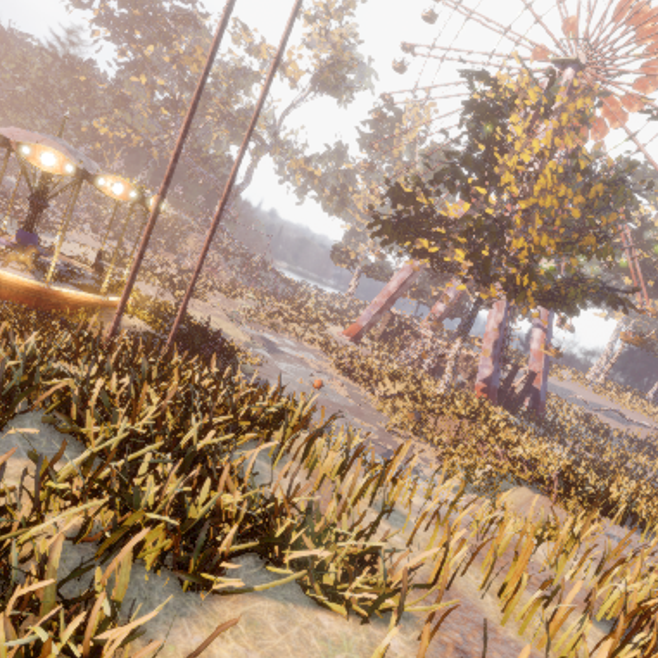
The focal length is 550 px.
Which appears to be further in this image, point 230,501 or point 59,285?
point 59,285

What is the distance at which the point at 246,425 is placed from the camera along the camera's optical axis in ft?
36.2

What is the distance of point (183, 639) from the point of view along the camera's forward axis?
16.8 feet

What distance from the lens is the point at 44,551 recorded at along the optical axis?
4.80m

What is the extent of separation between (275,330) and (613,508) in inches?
1059

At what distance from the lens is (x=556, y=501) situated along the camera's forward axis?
17.6 meters

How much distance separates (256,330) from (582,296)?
19.7 m

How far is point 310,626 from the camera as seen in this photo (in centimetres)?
611

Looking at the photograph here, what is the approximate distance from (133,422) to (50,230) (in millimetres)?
34724

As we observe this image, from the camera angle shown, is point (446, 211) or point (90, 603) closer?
point (90, 603)

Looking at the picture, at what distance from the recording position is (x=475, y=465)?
813 inches

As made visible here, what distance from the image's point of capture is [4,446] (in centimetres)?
711

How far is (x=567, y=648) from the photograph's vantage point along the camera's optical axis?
763 cm

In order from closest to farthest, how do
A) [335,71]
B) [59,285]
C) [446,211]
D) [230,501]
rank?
[230,501], [59,285], [446,211], [335,71]

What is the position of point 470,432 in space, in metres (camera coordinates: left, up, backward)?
(-6.86, -5.13, -26.85)

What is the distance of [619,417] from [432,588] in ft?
221

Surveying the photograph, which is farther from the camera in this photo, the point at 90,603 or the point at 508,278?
the point at 508,278

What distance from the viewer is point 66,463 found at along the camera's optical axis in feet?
22.4

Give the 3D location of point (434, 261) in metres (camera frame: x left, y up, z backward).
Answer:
(-6.15, 3.85, -32.94)

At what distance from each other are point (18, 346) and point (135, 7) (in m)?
52.6

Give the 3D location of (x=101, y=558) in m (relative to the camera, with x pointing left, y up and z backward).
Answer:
(2.46, -2.49, -5.76)

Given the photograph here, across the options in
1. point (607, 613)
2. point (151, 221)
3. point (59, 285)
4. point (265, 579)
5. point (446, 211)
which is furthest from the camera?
point (446, 211)

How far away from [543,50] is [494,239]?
33.4 metres
